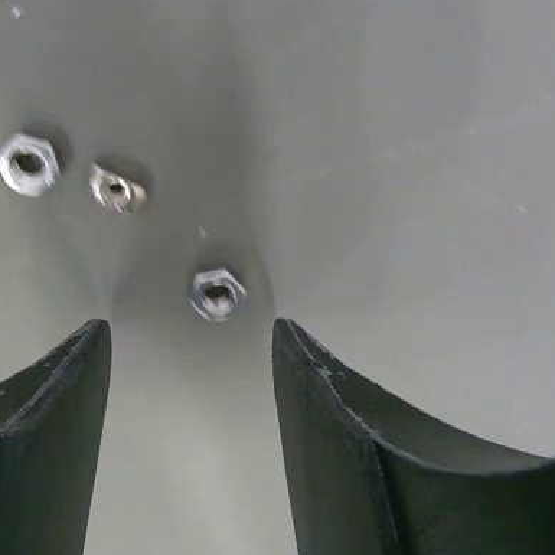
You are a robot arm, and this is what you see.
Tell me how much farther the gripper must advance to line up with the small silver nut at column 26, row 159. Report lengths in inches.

Around 1.0in.

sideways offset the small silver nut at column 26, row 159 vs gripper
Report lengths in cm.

3.9cm left.

